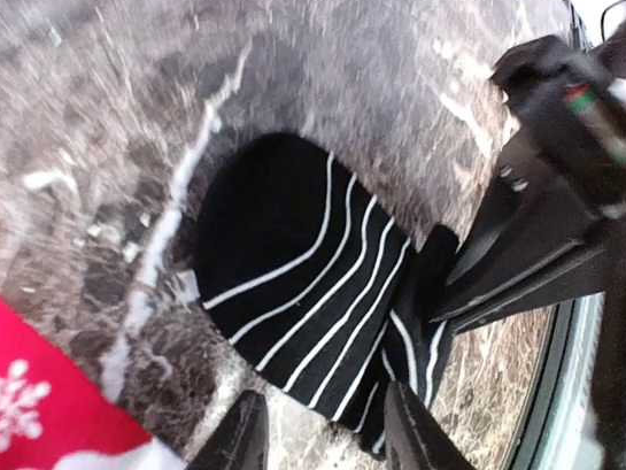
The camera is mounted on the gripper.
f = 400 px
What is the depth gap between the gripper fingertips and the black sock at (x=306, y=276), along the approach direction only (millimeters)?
46 mm ahead.
